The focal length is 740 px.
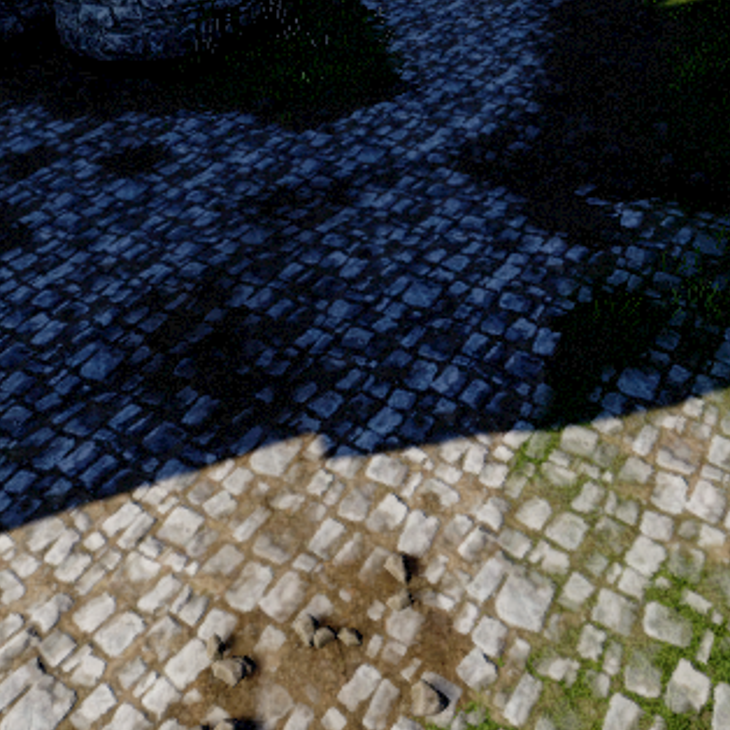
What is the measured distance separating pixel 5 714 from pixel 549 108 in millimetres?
11414

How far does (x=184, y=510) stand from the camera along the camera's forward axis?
7557mm

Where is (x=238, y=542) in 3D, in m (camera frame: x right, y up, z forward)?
(-1.12, -1.53, 7.25)

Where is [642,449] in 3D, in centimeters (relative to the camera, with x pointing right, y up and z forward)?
(278, -79, 749)

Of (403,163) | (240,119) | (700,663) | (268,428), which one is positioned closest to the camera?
(700,663)

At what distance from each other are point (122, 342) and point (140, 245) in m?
2.08

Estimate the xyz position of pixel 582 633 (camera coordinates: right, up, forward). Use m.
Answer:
(1.79, -2.11, 6.42)

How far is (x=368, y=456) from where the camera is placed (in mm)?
7711

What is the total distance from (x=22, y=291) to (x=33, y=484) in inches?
140

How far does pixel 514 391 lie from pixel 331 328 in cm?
235

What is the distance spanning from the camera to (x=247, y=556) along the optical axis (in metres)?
7.14

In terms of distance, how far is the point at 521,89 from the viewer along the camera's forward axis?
1327 centimetres

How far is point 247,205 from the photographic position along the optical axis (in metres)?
11.4

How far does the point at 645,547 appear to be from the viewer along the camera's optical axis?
6.84 meters

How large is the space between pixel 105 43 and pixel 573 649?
14.5 m

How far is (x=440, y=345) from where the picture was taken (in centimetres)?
862

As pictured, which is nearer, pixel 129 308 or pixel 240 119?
pixel 129 308

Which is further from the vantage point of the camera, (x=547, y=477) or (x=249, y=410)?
(x=249, y=410)

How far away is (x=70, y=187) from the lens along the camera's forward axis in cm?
1213

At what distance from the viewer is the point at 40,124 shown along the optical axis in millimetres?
13677

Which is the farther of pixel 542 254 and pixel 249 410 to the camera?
pixel 542 254

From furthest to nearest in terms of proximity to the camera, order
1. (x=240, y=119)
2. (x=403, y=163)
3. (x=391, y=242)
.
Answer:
1. (x=240, y=119)
2. (x=403, y=163)
3. (x=391, y=242)

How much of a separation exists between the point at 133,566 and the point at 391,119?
342 inches
